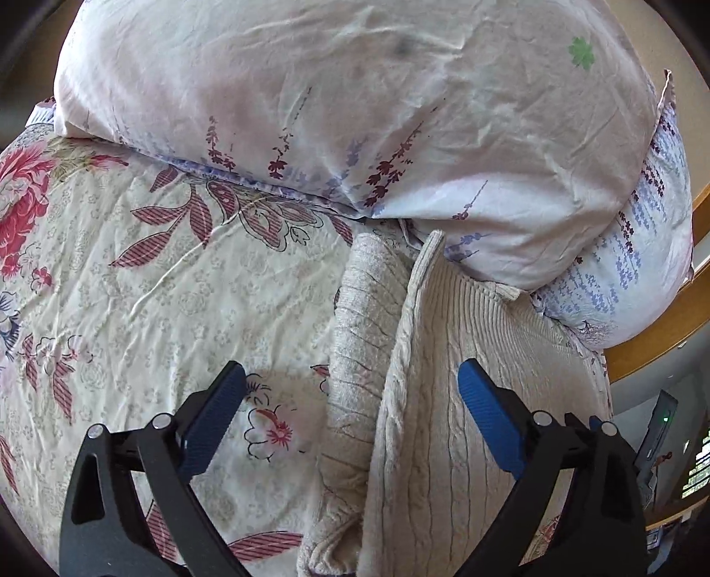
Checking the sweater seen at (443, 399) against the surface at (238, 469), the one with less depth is the surface at (238, 469).
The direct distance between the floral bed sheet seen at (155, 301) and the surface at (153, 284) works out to 0.9 cm.
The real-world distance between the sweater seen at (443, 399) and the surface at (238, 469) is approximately 11.7 cm.
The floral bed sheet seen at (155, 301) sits 10.5 cm from the camera.
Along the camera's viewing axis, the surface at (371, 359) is 14.0 cm out.
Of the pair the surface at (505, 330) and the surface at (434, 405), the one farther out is the surface at (505, 330).
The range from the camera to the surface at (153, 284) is 10.7 cm.
